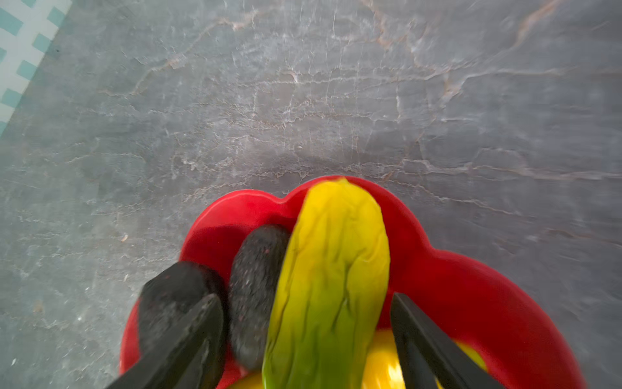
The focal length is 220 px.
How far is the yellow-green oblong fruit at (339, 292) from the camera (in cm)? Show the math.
Real size ~ 4.8 cm
Edge pixels: (280, 277), (382, 303)
Size in the image = sqrt((382 - 280)**2 + (303 - 277)**2) = 105 px
Depth = focal length * real size / size in the image = 220 * 4.8 / 105 = 10.1 cm
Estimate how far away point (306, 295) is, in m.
0.098
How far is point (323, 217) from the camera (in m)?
0.106
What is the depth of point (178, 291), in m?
0.122
